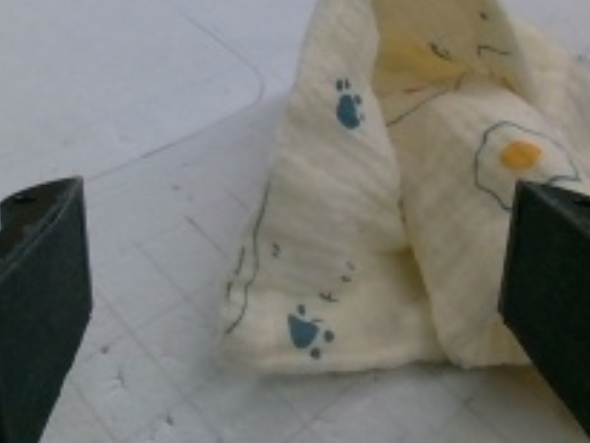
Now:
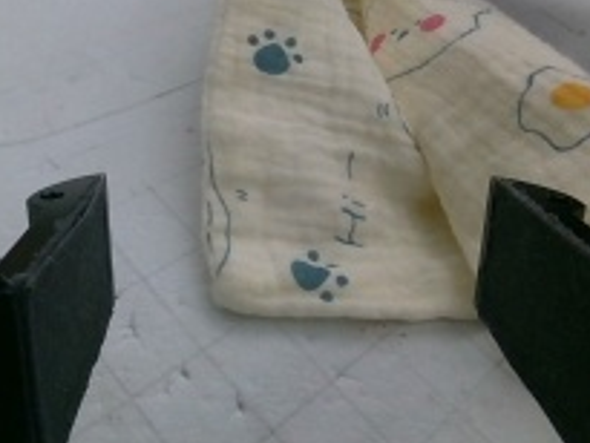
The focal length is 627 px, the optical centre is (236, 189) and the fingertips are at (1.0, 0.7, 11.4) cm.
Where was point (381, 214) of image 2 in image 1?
[365, 273]
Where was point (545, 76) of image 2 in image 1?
[497, 133]
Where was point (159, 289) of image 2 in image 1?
[146, 341]
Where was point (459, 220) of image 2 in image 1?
[429, 272]
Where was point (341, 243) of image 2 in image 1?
[324, 299]
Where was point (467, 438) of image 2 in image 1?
out of view
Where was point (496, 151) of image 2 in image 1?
[458, 208]
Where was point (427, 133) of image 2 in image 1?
[406, 190]
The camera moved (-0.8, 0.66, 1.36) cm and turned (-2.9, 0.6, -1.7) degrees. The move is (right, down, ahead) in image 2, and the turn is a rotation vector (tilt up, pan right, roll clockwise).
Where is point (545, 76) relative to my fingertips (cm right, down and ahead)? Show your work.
Same point in image 1: (497, 133)
Lens distortion: small
With the camera's turn undone = (497, 133) rotated by (2.9, -0.6, 1.7) degrees = (493, 109)
Disparity in x = 493 - 545 = -52 px
Pixels from centre = 493 - 236 = 257 px
Depth = (focal length * move right - pixels from centre * move ahead) / disparity = (627 * (-0.8) - 257 * 1.36) / (-52) = (-501.6 - 349.52) / (-52) = -851.12 / (-52) = 16.4 cm
Right of the camera = (x - centre x) * depth / focal length = (545 - 236) * 16.4 / 627 = 8.1 cm
Down from the camera = (y - centre y) * depth / focal length = (76 - 189) * 16.4 / 627 = -3.0 cm
From the fingertips = (right, down, depth) - fingertips = (8.1, -3.0, 16.4) - (1.0, 0.7, 11.4) = (7.1, -3.7, 5.0) cm
Between the fingers? no
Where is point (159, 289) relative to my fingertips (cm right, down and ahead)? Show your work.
Same point in image 1: (146, 341)
Lens distortion: small
With the camera's turn undone = (146, 341) rotated by (2.9, -0.6, 1.7) degrees = (136, 305)
Disparity in x = 136 - 159 = -23 px
Pixels from centre = 136 - 236 = -100 px
Depth = (focal length * move right - pixels from centre * move ahead) / disparity = (627 * (-0.8) - (-100) * 1.36) / (-23) = (-501.6 - (-136)) / (-23) = -365.6 / (-23) = 15.9 cm
Right of the camera = (x - centre x) * depth / focal length = (159 - 236) * 15.9 / 627 = -2.0 cm
Down from the camera = (y - centre y) * depth / focal length = (289 - 189) * 15.9 / 627 = 2.5 cm
From the fingertips = (right, down, depth) - fingertips = (-2.0, 2.5, 15.9) - (1.0, 0.7, 11.4) = (-3.0, 1.8, 4.5) cm
Between the fingers? no
